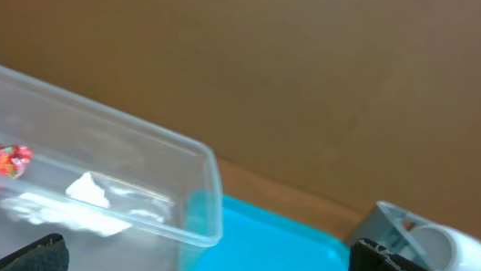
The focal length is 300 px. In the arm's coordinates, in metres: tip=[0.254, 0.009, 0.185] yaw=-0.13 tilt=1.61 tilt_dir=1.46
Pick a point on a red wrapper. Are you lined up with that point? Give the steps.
Red wrapper: at (2, 159)
Going straight down, the gripper lands: below the image
Offset right in the image ≈ -0.180 m
Offset up in the image ≈ 0.222 m
Image right, in the arm's axes = (cos(yaw), sin(yaw)) = (cos(-0.13), sin(-0.13)) = (0.992, -0.130)
Image up, in the arm's axes = (-sin(yaw), cos(yaw)) = (0.130, 0.992)
Move = offset right · image right + offset up · image up = -0.180 · (0.992, -0.130) + 0.222 · (0.130, 0.992) = (-0.150, 0.244) m
Goal = tip + move = (0.254, 0.009) + (-0.150, 0.244) = (0.104, 0.253) m
Distance to move = √((-0.150)² + 0.244²) = 0.286 m
Lined up (within 0.02 m)? 0.286 ≥ 0.02, so no
